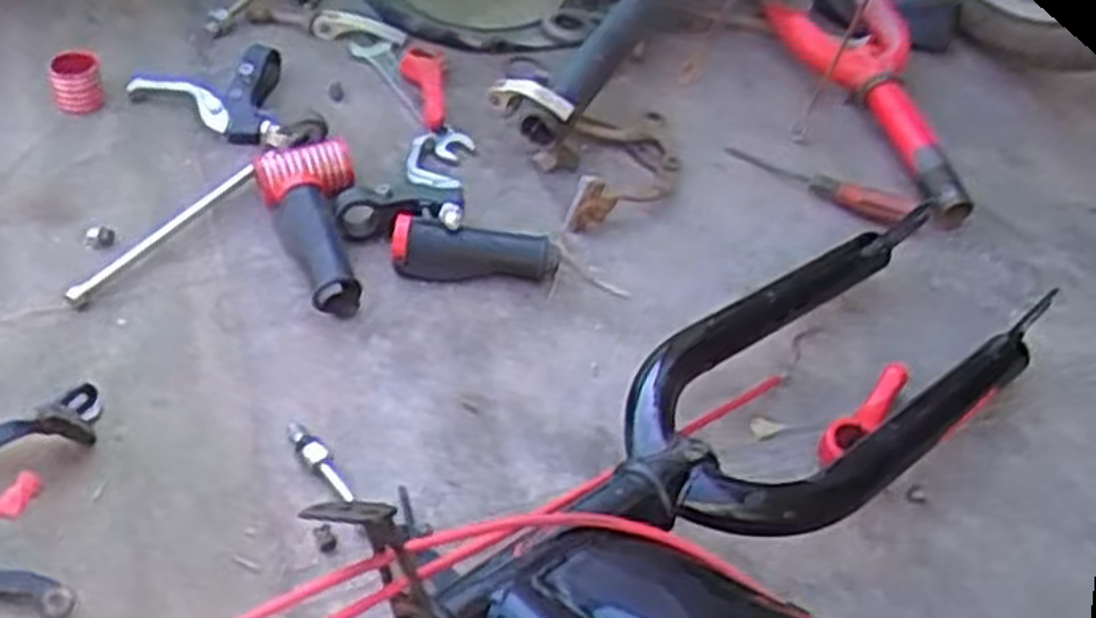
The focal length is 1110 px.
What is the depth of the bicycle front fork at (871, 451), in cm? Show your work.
Edges: (745, 535), (1054, 289)
Physical size ≈ 21.8 cm
Size in the image = sqrt((1054 - 745)^2 + (535 - 289)^2) = 395 px
Depth = focal length * physical size / size in the image = 1110 * 21.8 / 395 = 61.3 cm
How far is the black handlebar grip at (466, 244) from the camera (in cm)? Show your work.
Edges: (390, 242), (558, 268)
Physical size ≈ 10.6 cm
Size in the image = sqrt((558 - 390)^2 + (268 - 242)^2) = 170 px
Depth = focal length * physical size / size in the image = 1110 * 10.6 / 170 = 69.2 cm
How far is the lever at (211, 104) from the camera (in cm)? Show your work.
Edges: (126, 86), (276, 86)
Physical size ≈ 10.5 cm
Size in the image = 276 - 126 = 150 px
Depth = focal length * physical size / size in the image = 1110 * 10.5 / 150 = 77.7 cm
